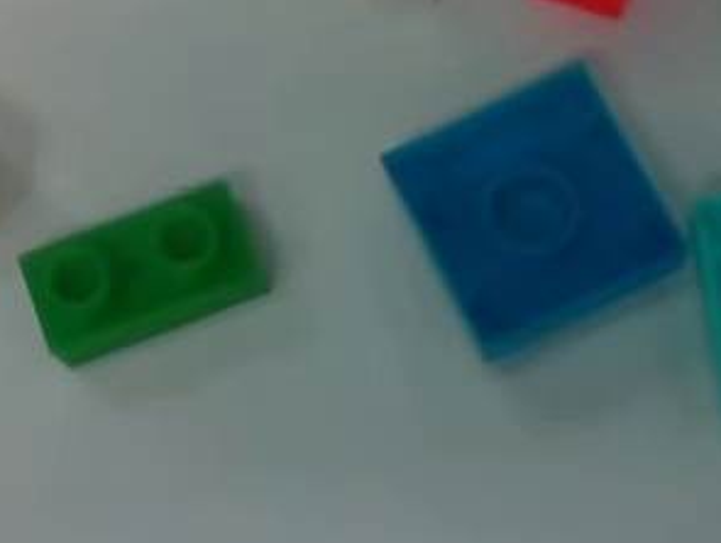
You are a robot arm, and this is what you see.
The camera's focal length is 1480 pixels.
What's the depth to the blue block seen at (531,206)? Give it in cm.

Somewhere near 20.5 cm.

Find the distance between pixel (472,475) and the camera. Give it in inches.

Pixel (472,475) sits about 8.1 in away.

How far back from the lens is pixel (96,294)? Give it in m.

It's about 0.205 m away.

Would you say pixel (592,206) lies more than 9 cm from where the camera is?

yes

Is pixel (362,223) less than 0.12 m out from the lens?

no

